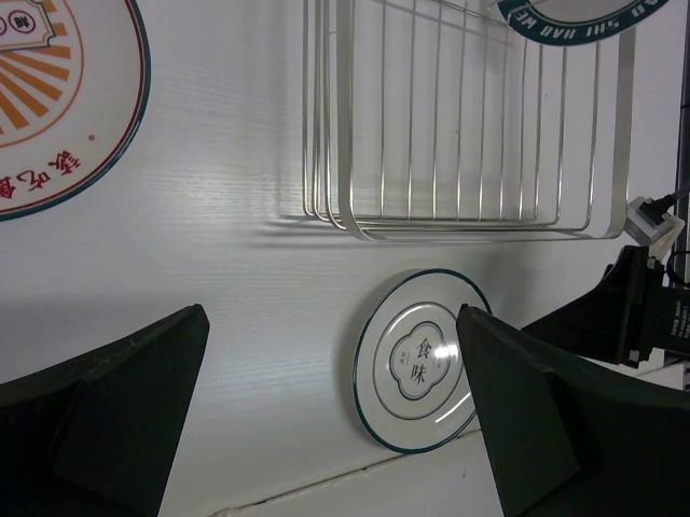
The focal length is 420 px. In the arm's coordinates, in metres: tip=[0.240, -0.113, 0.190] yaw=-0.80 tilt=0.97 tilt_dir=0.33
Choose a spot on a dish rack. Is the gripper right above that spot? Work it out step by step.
Dish rack: at (454, 129)
Spot straight below the gripper: (205, 280)
Gap right in the image: about 0.243 m
Gap up in the image: about 0.139 m
Image right, in the arm's axes = (cos(yaw), sin(yaw)) = (cos(-0.80), sin(-0.80)) = (0.697, -0.717)
Image up, in the arm's axes = (-sin(yaw), cos(yaw)) = (0.717, 0.697)
Move = gap right * image right + gap up * image up = 0.243 * (0.697, -0.717) + 0.139 * (0.717, 0.697) = (0.269, -0.077) m
Goal = tip + move = (0.240, -0.113) + (0.269, -0.077) = (0.509, -0.190) m
Length of the move = sqrt(0.269^2 + (-0.077)^2) = 0.280 m
Lined up (within 0.02 m)? 0.280 >= 0.02, so no
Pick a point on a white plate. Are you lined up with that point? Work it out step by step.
White plate: at (552, 22)
Spot straight below the gripper: (205, 280)
Gap right in the image: about 0.306 m
Gap up in the image: about 0.234 m
Image right, in the arm's axes = (cos(yaw), sin(yaw)) = (cos(-0.80), sin(-0.80)) = (0.697, -0.717)
Image up, in the arm's axes = (-sin(yaw), cos(yaw)) = (0.717, 0.697)
Move = gap right * image right + gap up * image up = 0.306 * (0.697, -0.717) + 0.234 * (0.717, 0.697) = (0.381, -0.056) m
Goal = tip + move = (0.240, -0.113) + (0.381, -0.056) = (0.621, -0.169) m
Length of the move = sqrt(0.381^2 + (-0.056)^2) = 0.385 m
Lined up (within 0.02 m)? 0.385 >= 0.02, so no
